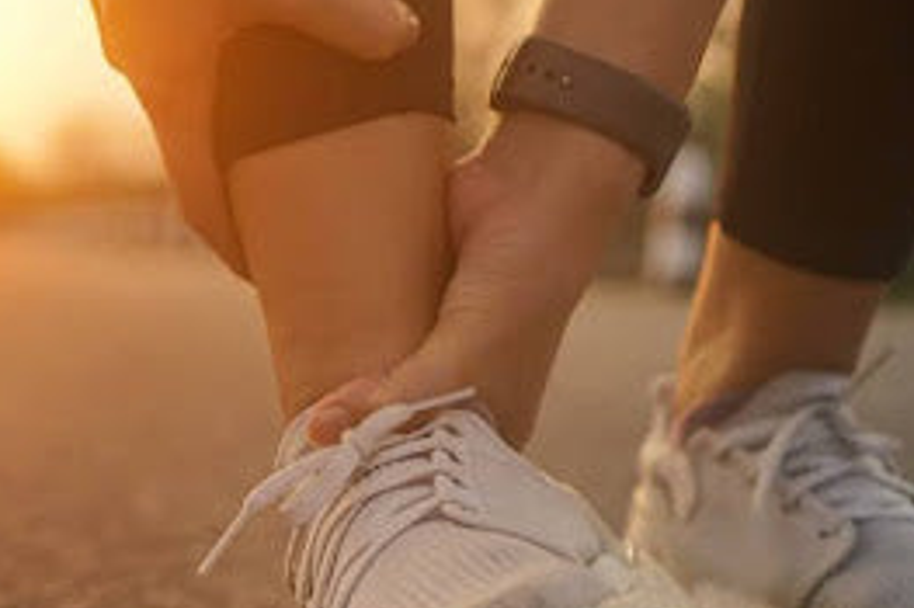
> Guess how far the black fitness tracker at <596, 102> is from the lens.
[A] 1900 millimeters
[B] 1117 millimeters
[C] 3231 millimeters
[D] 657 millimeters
[B]
